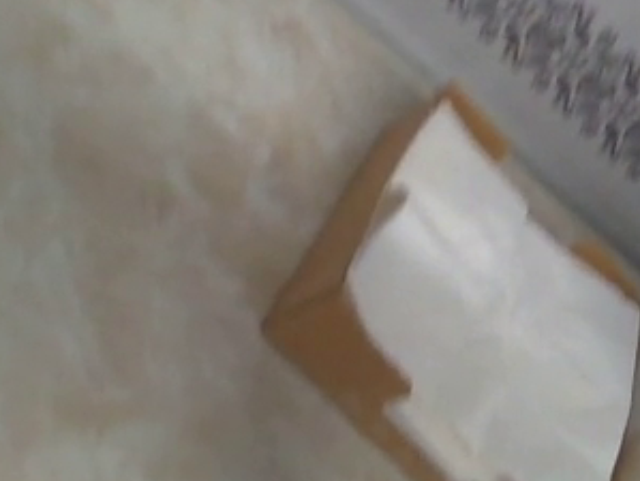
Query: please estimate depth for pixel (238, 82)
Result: 48.9cm
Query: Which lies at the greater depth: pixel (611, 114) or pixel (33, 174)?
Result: pixel (611, 114)
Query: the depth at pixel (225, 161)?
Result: 45.6cm
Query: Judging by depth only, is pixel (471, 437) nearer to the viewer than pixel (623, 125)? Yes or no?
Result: yes
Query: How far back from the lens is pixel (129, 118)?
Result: 42.2cm
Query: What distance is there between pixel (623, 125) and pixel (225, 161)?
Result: 36.0cm
